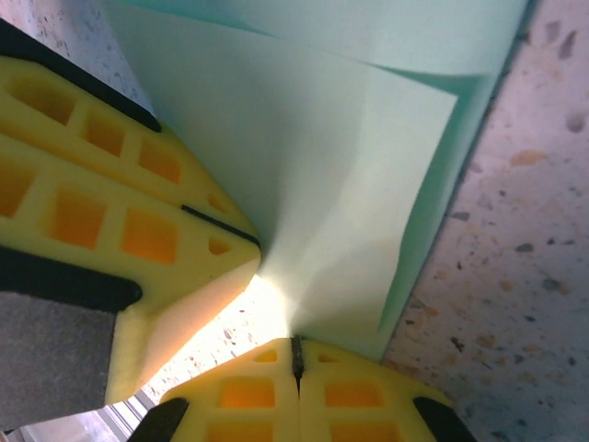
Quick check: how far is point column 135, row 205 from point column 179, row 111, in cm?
3.6 cm
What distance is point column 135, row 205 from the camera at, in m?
0.062 m
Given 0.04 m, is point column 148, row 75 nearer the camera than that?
No
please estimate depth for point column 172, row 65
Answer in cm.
8.5 cm
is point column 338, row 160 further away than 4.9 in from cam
No
